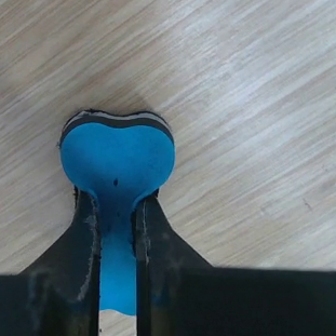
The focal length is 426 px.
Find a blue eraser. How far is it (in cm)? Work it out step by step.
Position in the image: (115, 157)
Endpoints: (117, 115), (117, 311)
Apparent size = 311 − 115 = 196 px
Real size ≈ 6.5 cm
Depth = focal length × real size / apparent size = 426 × 6.5 / 196 = 14.1 cm
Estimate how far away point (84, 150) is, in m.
0.130
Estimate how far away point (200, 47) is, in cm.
14.2
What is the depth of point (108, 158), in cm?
13.0
